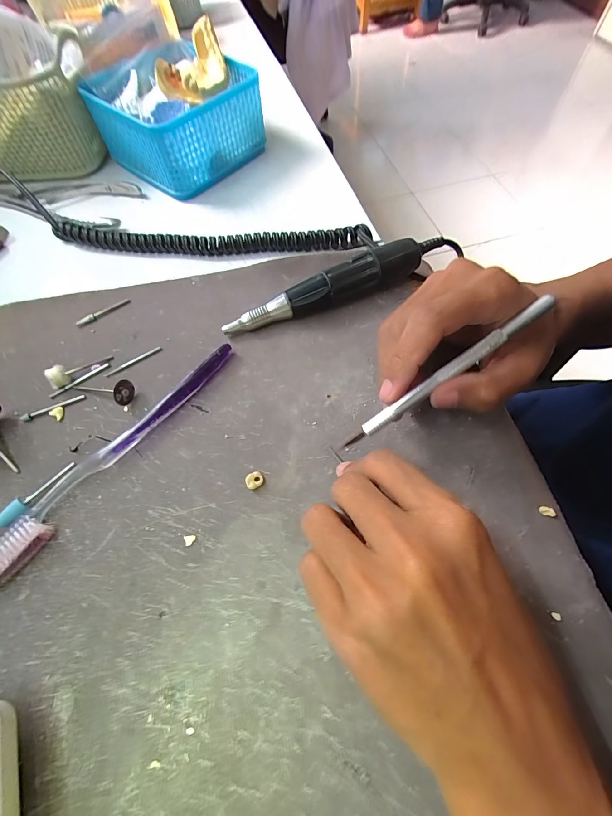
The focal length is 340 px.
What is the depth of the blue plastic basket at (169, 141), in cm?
34.9
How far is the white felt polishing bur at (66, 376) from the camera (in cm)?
24.8
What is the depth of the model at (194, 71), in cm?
32.7
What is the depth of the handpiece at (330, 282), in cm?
25.9
